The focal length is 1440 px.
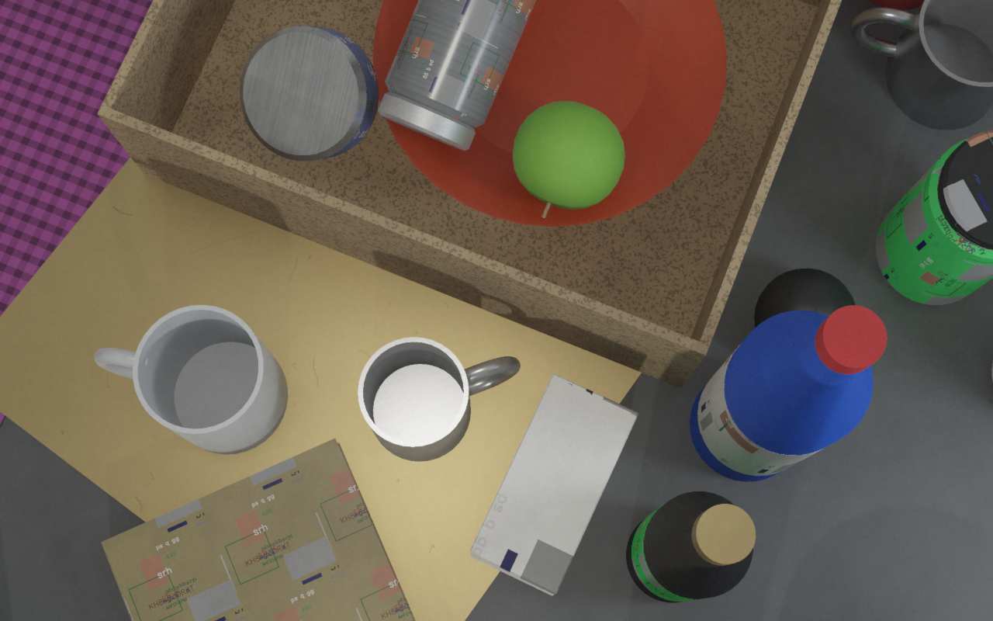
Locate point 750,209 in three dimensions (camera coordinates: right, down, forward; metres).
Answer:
(0.154, -0.062, 0.876)

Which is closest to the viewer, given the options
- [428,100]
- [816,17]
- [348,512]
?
[428,100]

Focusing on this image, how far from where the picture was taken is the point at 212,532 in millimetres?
927

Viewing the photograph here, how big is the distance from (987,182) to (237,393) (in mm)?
496

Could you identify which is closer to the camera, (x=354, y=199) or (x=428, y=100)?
(x=428, y=100)

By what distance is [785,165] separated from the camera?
100.8 cm

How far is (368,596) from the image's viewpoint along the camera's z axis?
91.9 cm

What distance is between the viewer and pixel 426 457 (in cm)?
94.3

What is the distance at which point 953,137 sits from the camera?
101.2 centimetres

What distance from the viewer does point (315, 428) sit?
96.7 centimetres

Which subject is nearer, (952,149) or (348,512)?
(952,149)

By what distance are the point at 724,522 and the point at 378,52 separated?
1.305ft

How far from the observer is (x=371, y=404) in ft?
3.129

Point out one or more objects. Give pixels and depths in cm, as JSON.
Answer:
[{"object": "mug", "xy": [919, 71], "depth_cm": 95.9}, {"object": "jar", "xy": [452, 66], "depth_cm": 86.8}]

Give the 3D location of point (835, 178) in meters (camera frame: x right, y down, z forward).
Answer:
(0.237, -0.092, 1.006)

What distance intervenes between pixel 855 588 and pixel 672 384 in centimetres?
17.8

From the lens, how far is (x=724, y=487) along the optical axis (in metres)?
0.959

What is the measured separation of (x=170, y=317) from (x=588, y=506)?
280 mm
